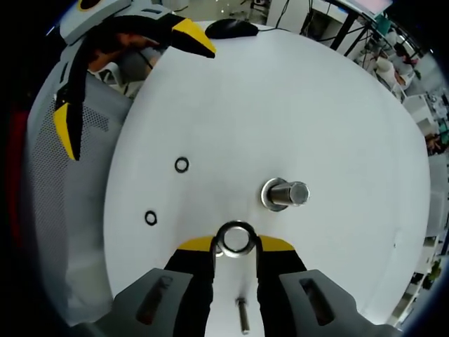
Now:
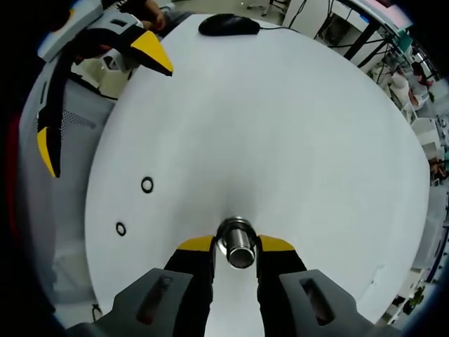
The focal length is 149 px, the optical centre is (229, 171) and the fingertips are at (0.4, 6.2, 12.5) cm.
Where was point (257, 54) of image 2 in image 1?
[259, 53]
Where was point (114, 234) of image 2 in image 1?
[143, 225]
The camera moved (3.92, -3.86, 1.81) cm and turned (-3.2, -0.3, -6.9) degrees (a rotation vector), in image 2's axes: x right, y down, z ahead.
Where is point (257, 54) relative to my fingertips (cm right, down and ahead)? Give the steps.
Same point in image 1: (259, 53)
Lens distortion: too large to triangulate
Depth by eye ≈ 17.4 cm
Right of the camera ≈ 4.4 cm
Down from the camera ≈ -18.1 cm
Offset = (right, down, depth) - fingertips = (4.4, -18.1, 17.4) - (0.4, 6.2, 12.5) = (4.0, -24.3, 4.9) cm
Between the fingers? no
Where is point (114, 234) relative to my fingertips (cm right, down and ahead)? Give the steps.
Same point in image 1: (143, 225)
Lens distortion: too large to triangulate
Depth by eye ≈ 14.5 cm
Right of the camera ≈ -15.7 cm
Down from the camera ≈ 8.6 cm
Offset = (right, down, depth) - fingertips = (-15.7, 8.6, 14.5) - (0.4, 6.2, 12.5) = (-16.1, 2.4, 2.0) cm
Between the fingers? no
